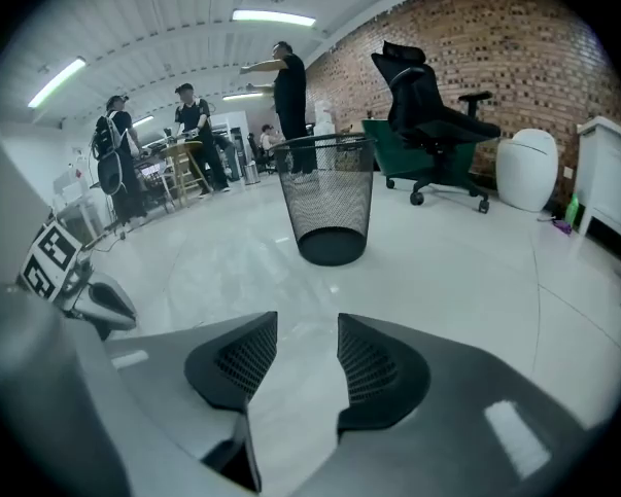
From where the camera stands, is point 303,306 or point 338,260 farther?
point 338,260

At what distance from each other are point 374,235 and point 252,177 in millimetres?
2334

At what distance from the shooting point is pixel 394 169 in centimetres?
137.5

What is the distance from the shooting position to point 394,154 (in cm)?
127.5

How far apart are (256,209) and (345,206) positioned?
2.394ft

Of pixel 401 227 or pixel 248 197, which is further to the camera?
pixel 248 197

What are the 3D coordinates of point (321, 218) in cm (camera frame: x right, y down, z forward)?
(2.3, -6.0, 30.9)

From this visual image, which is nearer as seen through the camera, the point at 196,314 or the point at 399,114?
the point at 196,314

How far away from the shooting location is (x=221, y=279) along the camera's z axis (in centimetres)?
36.3

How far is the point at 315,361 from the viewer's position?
0.193m

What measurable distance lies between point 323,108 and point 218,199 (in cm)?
238.3

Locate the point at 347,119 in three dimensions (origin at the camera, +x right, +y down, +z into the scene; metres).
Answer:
(0.665, -2.239, 2.199)

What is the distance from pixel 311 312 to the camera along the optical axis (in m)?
0.266

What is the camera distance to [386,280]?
0.306 metres

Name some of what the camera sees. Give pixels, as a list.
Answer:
- black mesh wastebasket [328,210]
- black office chair [430,117]
- white round bin [528,169]

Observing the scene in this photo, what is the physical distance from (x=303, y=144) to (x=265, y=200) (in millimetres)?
919

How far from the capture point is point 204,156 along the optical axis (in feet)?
5.482

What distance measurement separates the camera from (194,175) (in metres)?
1.666
